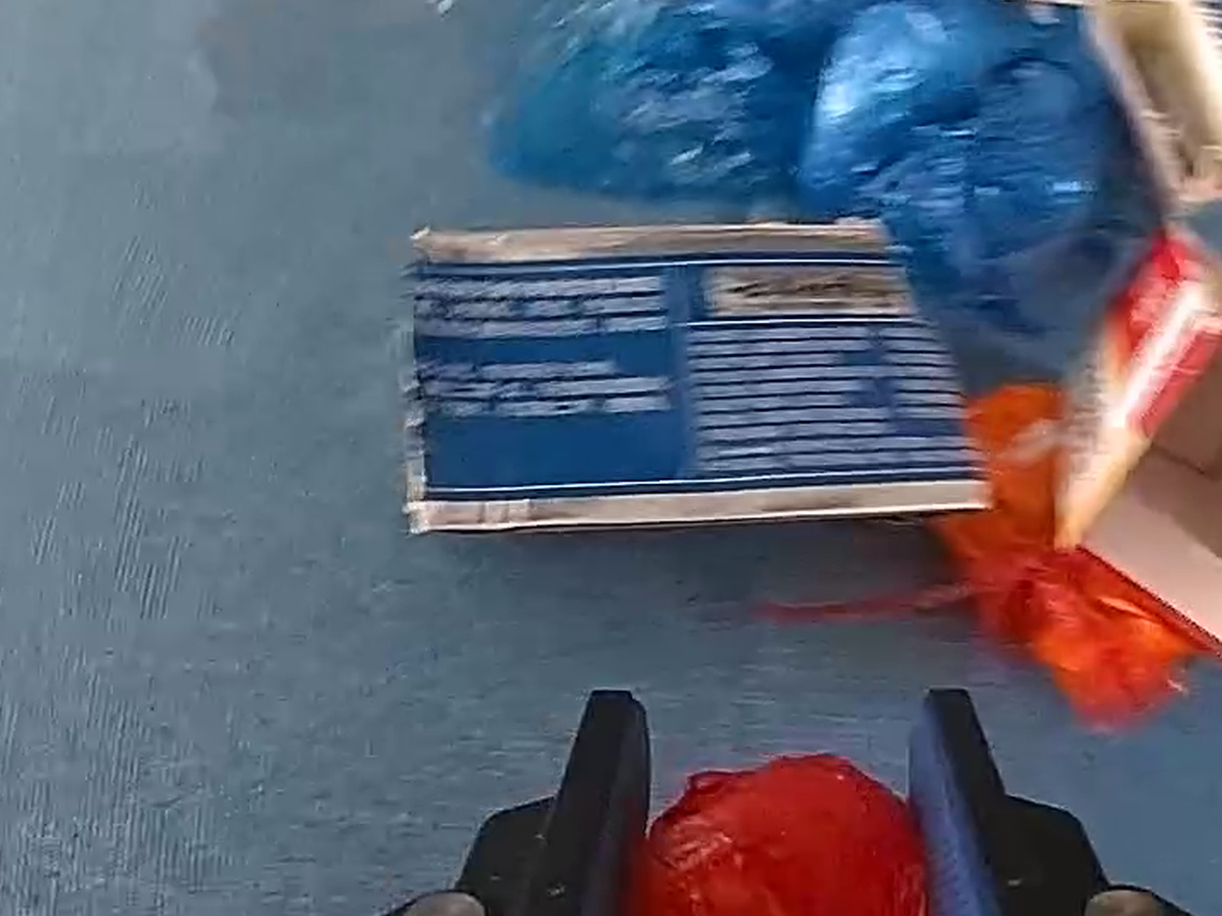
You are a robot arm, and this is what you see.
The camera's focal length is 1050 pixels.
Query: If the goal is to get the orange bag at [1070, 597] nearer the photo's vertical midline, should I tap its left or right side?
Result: right
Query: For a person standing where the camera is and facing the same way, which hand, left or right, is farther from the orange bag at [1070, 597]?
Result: left
